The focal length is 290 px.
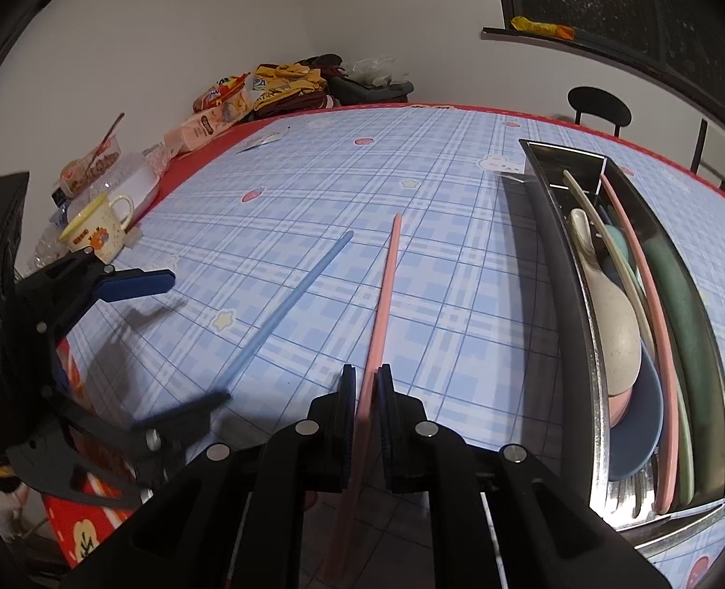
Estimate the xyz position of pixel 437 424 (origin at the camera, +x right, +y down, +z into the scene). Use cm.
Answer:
(2.3, 4.0, 8.1)

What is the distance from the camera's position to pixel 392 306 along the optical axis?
0.529 ft

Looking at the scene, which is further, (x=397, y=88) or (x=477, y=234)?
(x=397, y=88)

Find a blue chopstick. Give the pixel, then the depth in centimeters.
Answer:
(291, 296), 18.1 centimeters

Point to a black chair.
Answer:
[600,106]

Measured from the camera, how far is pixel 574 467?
0.072 m

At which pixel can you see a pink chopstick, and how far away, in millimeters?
(386, 291), 168 millimeters

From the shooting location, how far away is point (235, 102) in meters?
0.643

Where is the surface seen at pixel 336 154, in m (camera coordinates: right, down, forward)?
(-0.032, -0.175, 0.330)

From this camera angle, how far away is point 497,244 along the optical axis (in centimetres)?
17.9

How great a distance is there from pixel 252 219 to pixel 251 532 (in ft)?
0.862

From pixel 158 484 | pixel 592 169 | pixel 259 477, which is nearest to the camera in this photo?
pixel 259 477

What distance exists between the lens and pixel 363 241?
20.4cm

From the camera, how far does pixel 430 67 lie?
90.2 centimetres

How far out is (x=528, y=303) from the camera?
14.5cm

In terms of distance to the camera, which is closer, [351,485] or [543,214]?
[351,485]

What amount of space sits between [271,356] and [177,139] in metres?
0.752

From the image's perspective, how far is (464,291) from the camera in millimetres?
159

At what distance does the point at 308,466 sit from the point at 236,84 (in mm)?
916

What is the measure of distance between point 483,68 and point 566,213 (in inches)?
42.64

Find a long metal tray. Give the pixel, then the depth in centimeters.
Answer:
(569, 290), 11.0 centimeters

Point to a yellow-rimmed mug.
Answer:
(103, 226)
